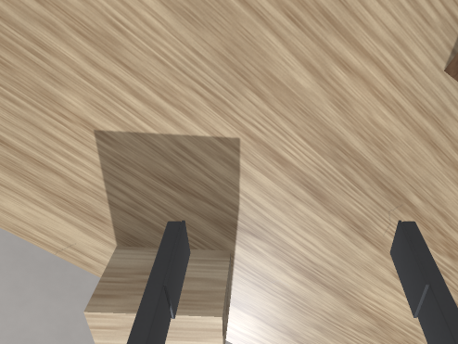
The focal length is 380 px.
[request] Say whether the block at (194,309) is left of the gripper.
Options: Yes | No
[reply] Yes
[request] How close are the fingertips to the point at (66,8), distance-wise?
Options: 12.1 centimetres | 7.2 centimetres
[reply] 12.1 centimetres
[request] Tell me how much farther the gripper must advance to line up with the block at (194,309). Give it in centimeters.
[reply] 1.3 centimetres
